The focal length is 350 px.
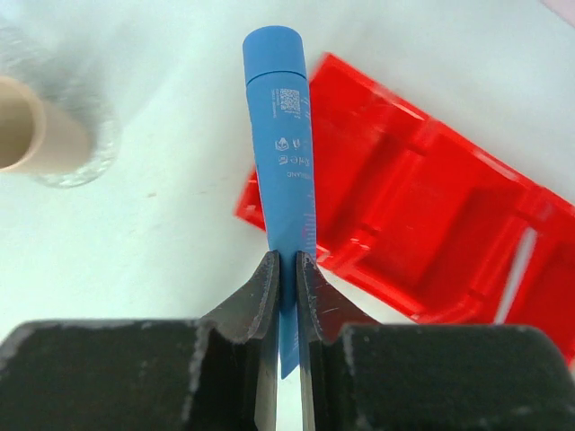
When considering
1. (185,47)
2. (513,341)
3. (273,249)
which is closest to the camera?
(513,341)

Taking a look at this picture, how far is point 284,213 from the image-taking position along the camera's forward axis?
0.149m

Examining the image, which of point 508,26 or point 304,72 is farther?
point 508,26

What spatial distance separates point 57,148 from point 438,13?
17.12 inches

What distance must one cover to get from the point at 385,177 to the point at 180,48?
27.2cm

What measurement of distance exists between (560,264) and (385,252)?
0.656ft

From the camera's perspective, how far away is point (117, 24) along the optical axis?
391 mm

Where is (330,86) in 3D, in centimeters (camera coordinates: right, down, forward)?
(3.9, -13.4, 35.7)

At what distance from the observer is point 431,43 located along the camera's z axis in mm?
410

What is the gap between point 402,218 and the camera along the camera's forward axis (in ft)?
1.341

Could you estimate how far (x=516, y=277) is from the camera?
1.287 feet

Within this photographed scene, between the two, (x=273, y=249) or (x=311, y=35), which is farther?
(x=311, y=35)

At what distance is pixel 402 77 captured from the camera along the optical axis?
410 millimetres

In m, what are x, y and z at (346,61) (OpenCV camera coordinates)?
(0.064, -0.181, 0.406)

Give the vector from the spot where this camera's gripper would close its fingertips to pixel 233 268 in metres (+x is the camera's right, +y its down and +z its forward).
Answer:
(-0.066, 0.041, 0.257)

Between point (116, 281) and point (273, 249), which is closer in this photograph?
point (273, 249)

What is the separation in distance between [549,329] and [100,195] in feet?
1.688

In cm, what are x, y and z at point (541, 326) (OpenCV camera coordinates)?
(27.4, 11.9, 38.1)

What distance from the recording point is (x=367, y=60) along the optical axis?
0.407 meters

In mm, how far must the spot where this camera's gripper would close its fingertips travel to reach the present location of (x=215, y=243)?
270

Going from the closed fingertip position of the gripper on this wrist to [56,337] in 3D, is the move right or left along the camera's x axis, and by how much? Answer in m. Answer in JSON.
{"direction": "left", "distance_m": 0.022}

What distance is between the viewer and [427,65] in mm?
410

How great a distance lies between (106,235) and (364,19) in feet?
1.273

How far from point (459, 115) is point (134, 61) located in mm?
382

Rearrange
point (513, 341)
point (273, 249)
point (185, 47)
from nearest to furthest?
point (513, 341) → point (273, 249) → point (185, 47)

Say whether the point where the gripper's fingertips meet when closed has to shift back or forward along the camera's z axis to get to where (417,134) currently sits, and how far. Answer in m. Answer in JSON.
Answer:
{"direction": "forward", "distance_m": 0.186}

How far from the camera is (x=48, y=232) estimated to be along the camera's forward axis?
15.52 inches
